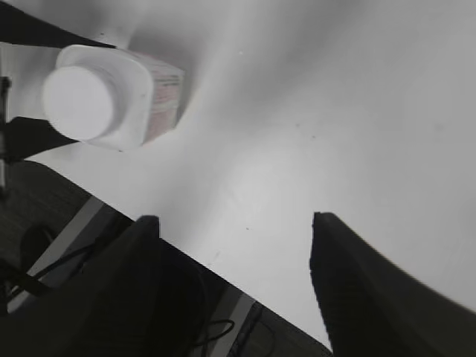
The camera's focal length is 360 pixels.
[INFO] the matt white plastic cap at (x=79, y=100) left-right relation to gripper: Left.
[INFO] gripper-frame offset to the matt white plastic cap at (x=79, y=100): 78 mm to the left / 26 mm up / 87 mm forward.
